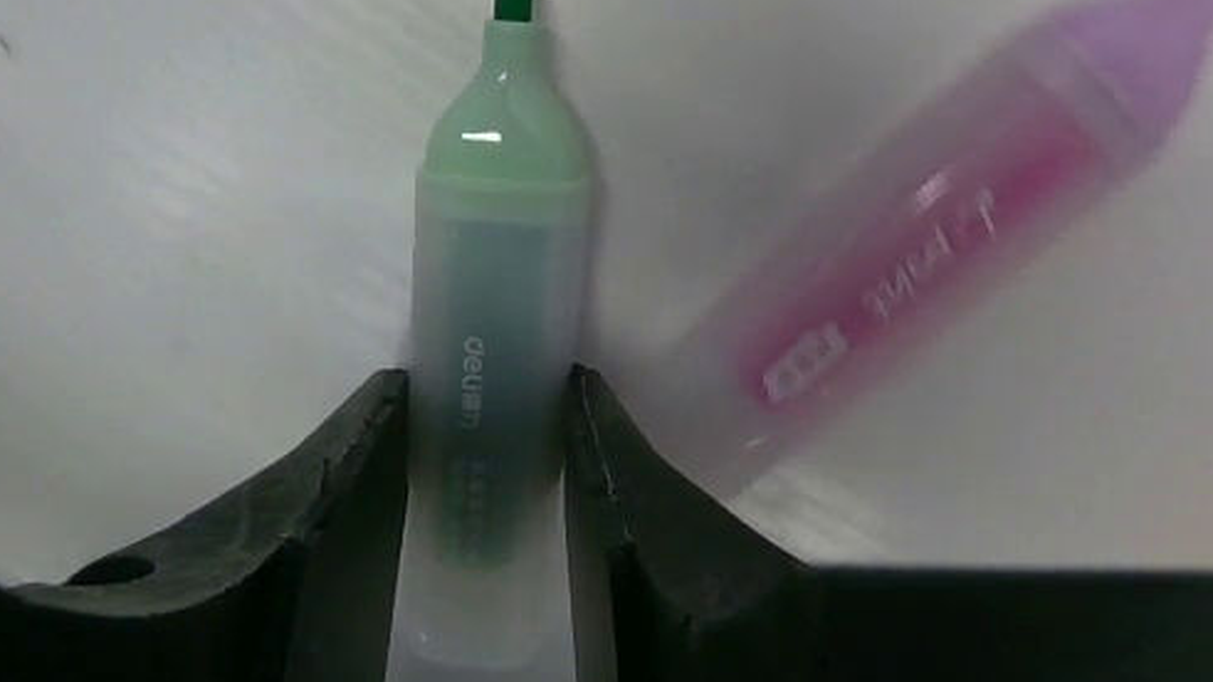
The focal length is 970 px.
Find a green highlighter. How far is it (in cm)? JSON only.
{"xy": [505, 196], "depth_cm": 13.0}
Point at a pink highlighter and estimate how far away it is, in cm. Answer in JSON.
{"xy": [1080, 97], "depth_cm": 12.5}
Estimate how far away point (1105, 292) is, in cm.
13.5
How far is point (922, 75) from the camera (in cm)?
13.0
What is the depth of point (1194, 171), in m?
0.129
